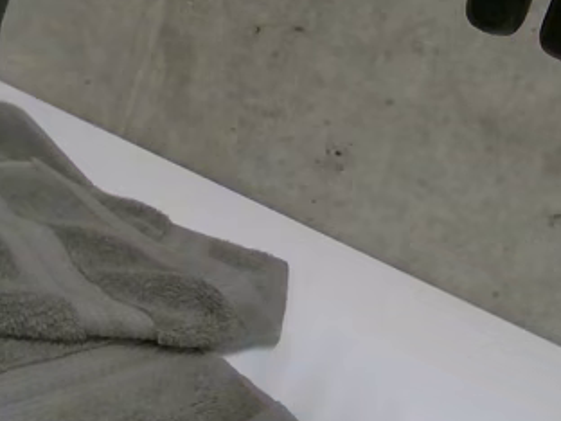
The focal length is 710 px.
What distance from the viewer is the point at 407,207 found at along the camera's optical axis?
65.6cm

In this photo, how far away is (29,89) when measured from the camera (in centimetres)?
73.2

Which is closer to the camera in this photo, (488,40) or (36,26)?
(488,40)

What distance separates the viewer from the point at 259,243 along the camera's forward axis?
62.1cm

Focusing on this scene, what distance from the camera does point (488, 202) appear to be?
2.081 feet

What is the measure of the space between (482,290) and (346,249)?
0.132 m

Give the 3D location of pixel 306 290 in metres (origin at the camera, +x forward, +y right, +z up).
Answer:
(0.566, 0.021, -0.064)

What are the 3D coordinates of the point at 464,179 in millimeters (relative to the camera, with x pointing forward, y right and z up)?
(635, 166, 28)

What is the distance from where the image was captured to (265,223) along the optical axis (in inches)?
25.95

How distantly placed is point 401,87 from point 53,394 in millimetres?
412

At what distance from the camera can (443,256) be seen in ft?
2.162

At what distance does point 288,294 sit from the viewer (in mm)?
547

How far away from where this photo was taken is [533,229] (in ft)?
2.067

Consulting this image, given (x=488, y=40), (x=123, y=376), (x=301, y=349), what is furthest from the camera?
(x=488, y=40)

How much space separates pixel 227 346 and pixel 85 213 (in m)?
0.137

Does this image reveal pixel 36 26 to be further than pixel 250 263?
Yes

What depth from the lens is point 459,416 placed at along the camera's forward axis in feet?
1.530

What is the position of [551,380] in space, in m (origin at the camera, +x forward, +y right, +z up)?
(0.571, 0.220, -0.138)

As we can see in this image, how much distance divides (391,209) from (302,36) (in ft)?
0.583

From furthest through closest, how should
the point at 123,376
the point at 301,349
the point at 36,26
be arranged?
1. the point at 36,26
2. the point at 301,349
3. the point at 123,376

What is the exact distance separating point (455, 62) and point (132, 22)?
0.307 metres

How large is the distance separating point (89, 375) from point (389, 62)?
0.393 m
